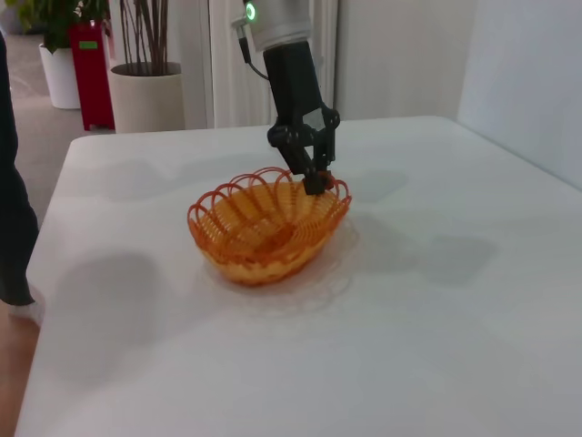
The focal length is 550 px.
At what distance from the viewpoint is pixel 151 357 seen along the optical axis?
1.228ft

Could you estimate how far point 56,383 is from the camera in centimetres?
35.2

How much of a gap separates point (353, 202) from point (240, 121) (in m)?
1.04

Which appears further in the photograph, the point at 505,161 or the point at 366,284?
the point at 505,161

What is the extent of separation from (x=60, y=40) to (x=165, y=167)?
2.72m

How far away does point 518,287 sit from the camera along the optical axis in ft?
1.50

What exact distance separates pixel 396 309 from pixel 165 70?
2153 mm

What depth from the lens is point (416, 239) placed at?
0.53m

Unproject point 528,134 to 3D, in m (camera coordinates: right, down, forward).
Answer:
(0.315, -0.115, 0.753)

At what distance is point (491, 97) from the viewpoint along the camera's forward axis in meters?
0.83

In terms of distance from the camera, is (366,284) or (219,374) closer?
(219,374)

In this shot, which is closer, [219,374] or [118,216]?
[219,374]

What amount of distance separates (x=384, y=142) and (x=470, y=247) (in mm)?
326

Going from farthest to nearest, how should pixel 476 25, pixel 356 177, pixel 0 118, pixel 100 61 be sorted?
1. pixel 100 61
2. pixel 0 118
3. pixel 476 25
4. pixel 356 177

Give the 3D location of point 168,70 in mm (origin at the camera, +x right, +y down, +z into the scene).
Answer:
(-546, -635, 2364)

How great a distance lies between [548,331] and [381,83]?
0.95m

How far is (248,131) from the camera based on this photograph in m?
0.85

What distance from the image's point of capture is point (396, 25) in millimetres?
1156

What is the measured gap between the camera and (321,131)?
1.668 ft

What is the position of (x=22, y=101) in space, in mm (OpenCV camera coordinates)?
(-1825, -784, 3700)

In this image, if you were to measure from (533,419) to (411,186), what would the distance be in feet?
1.20

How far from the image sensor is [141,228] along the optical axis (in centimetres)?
54.7

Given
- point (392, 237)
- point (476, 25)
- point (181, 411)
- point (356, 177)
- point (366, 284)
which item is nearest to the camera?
point (181, 411)
